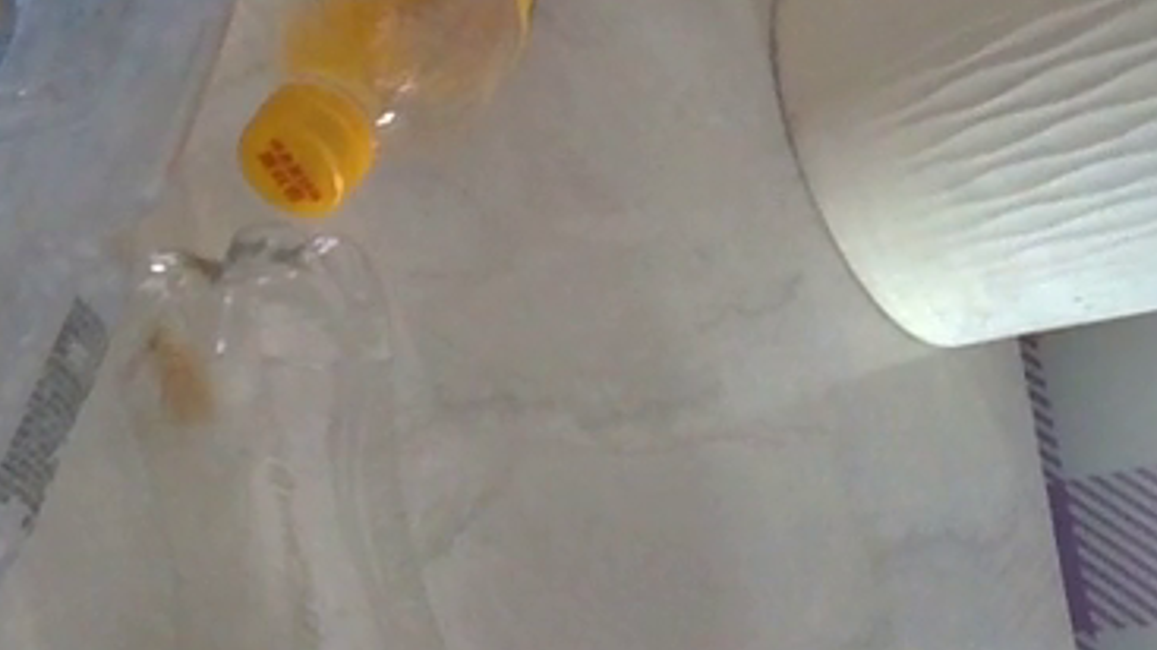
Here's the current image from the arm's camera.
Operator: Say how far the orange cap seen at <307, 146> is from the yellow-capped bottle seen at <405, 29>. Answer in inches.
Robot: Around 2.2 inches.
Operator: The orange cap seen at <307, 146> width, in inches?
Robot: Probably around 1.2 inches.
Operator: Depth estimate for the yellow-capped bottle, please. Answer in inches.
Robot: Around 13.1 inches.
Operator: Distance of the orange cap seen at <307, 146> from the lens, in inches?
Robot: The orange cap seen at <307, 146> sits about 11.7 inches away.
